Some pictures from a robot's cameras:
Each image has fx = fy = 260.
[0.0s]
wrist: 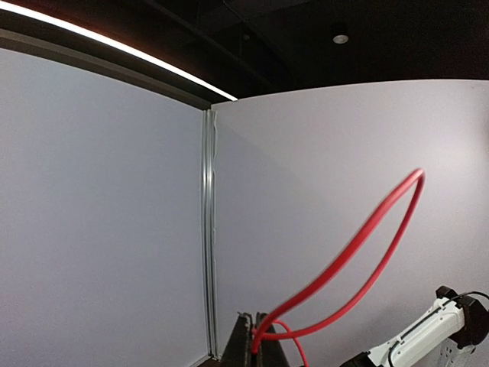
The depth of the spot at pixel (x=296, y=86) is 351.2 cm.
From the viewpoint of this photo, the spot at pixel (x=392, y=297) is 59.4 cm away.
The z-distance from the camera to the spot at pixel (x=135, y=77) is 287.5 cm.
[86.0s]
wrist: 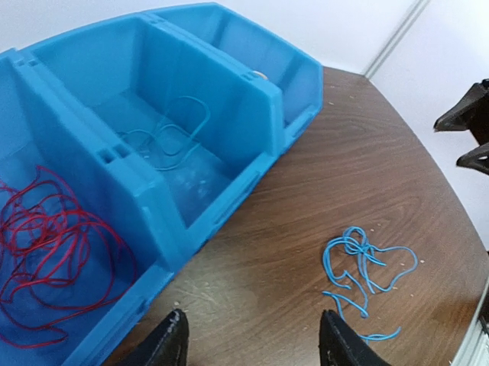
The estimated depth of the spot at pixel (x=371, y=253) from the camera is 31.7 cm.
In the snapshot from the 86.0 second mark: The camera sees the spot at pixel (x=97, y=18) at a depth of 31.9 cm.
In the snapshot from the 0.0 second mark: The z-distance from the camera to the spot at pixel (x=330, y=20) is 206.9 cm.
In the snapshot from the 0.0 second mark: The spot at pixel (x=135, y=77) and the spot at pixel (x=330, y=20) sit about 243.1 cm from each other.
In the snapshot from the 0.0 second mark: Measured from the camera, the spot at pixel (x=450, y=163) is 53.1 cm away.
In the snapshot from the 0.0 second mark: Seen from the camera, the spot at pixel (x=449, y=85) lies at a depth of 51.9 cm.
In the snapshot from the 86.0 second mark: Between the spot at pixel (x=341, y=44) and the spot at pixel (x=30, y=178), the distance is 75.8 cm.
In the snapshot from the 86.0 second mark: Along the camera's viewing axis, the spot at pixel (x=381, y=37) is 63.6 cm out.
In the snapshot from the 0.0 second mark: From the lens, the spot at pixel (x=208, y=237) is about 90.4 cm away.
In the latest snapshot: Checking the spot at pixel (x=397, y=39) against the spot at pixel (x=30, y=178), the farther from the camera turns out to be the spot at pixel (x=397, y=39).
